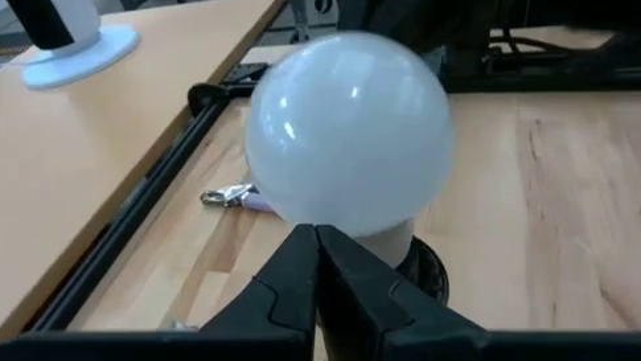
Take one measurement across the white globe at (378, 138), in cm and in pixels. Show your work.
Physical size ≈ 5.8 cm
Opposite edges: (251, 110), (450, 155)
Size in pixels = √((450 - 251)² + (155 - 110)²) = 204 px
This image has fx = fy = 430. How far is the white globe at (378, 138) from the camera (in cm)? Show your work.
Distance from the camera = focal length · physical size / size in pixels = 430 · 5.8 / 204 = 12.2 cm
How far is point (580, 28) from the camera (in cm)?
17.9
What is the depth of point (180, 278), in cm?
45.7
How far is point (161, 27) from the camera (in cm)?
110.2
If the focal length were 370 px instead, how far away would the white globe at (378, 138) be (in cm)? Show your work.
Distance from the camera = focal length · physical size / size in pixels = 370 · 5.8 / 204 = 10.5 cm
